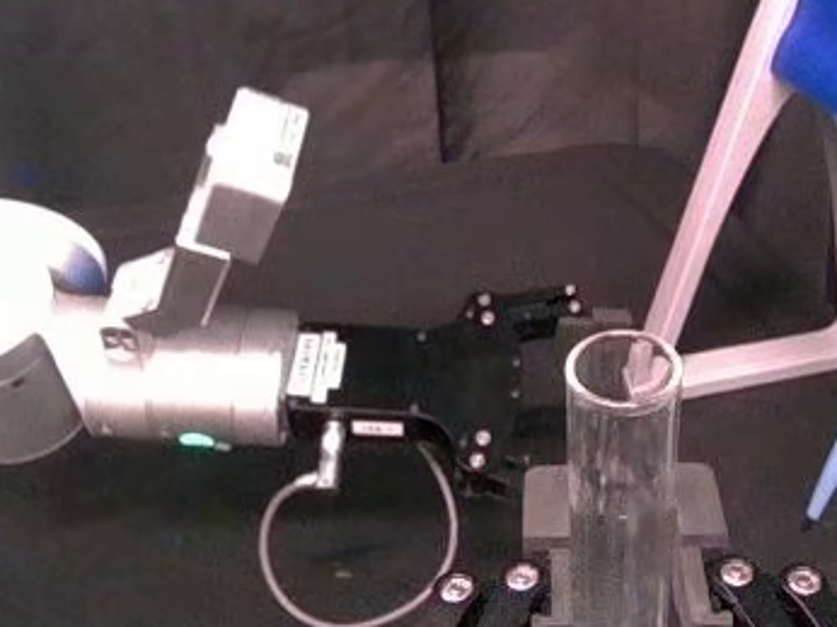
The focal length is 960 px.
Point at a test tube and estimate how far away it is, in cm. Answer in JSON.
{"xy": [622, 371], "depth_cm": 14.2}
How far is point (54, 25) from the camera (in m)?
0.699
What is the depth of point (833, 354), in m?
0.599
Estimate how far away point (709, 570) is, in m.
0.139
